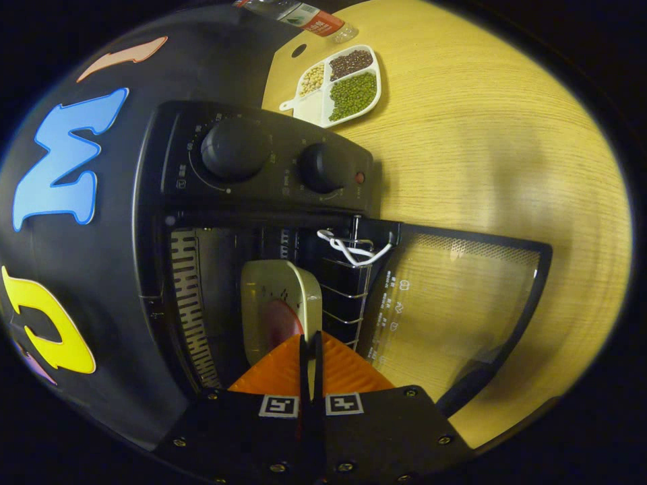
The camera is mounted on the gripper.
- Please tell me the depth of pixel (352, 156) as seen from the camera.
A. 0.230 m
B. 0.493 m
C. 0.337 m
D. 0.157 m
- D
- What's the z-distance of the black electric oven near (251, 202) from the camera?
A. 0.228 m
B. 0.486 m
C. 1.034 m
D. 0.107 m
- D
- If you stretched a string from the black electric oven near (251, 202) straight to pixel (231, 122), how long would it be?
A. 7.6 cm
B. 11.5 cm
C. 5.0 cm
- C
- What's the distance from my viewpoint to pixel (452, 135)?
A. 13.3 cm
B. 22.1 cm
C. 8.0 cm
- A
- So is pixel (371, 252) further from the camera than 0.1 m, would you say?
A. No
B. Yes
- B
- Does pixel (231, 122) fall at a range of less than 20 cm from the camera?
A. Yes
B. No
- A
